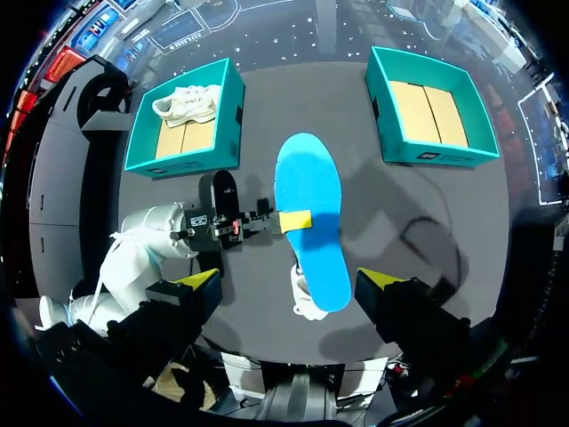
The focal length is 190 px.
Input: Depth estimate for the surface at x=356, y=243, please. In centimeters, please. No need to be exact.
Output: 45 cm
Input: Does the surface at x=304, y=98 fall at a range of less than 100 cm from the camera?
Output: yes
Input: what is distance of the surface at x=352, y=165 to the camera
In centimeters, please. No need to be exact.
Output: 46 cm
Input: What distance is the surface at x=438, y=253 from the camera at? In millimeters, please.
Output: 402 mm
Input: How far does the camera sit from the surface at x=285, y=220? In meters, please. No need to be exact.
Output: 0.23 m
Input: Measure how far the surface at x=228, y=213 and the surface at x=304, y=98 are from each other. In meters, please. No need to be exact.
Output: 0.43 m
